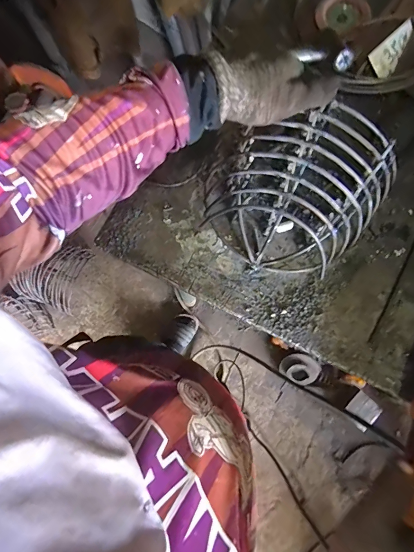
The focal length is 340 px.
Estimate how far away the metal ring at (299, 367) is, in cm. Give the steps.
Endpoints: (284, 357), (316, 380)
Real span ≈ 14.4 cm
Span in the image = √((316 - 284)² + (380 - 357)²) = 39 px
Distance from the camera = focal length × real span / span in the image = 340 × 14.4 / 39 = 125.5 cm
